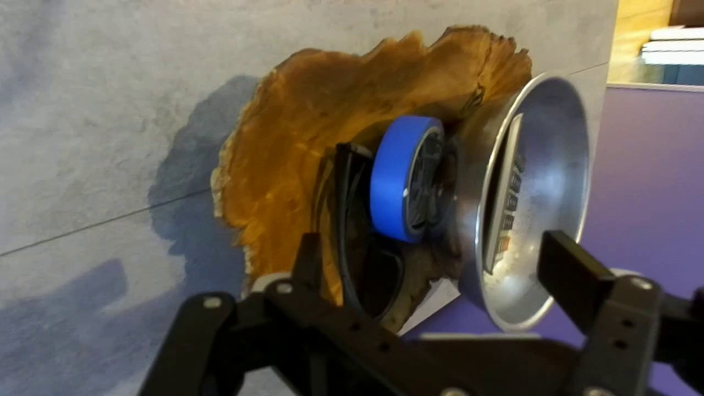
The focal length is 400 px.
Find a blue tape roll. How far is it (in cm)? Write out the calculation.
Pixel: (409, 130)
Edges: (391, 237), (414, 116)
Span in the image = sqrt((414 - 391)^2 + (237 - 116)^2) = 123 px
True span: about 9.0 cm
Distance = focal length * true span / span in the image = 400 * 9.0 / 123 = 29.3 cm
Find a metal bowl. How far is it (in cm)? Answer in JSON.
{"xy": [499, 284], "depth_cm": 35.9}
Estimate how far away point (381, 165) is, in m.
0.276
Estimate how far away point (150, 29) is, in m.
0.218
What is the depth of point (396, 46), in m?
0.259
